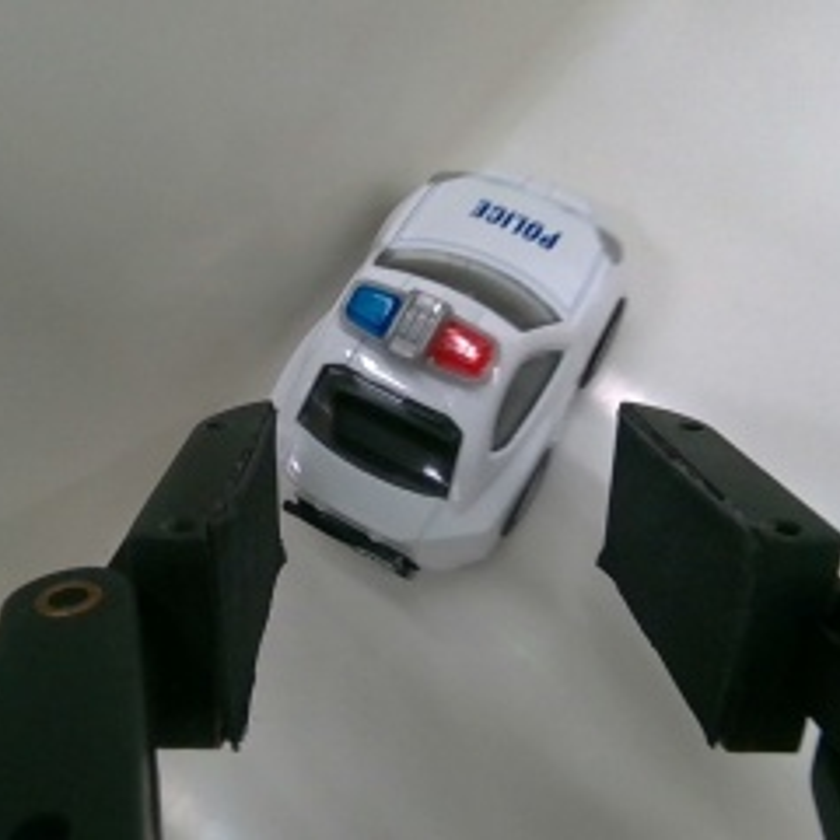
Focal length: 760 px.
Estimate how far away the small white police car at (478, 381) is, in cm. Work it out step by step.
Physical size ≈ 3.8 cm
Edges: (334, 309), (563, 424)
Size in pixels = √((563 - 334)² + (424 - 309)²) = 256 px
Distance = focal length · physical size / size in pixels = 760 · 3.8 / 256 = 11.3 cm
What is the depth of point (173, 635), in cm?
7.1
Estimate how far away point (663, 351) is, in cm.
13.2
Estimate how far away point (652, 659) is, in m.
0.123
